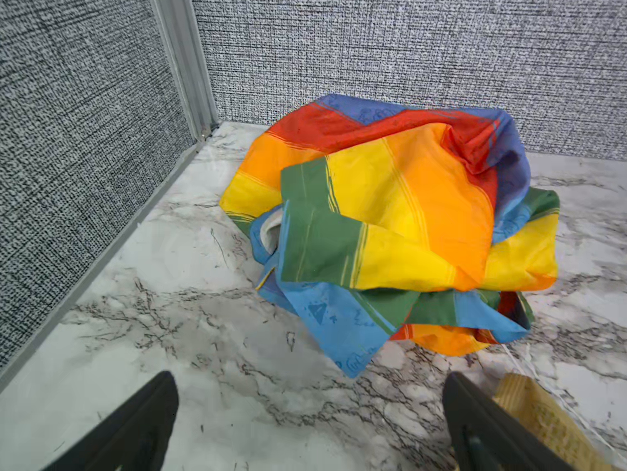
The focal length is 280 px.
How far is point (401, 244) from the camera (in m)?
0.170
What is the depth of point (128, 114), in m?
0.385
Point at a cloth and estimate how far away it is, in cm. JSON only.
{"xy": [399, 226], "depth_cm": 19.0}
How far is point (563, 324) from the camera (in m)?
0.248
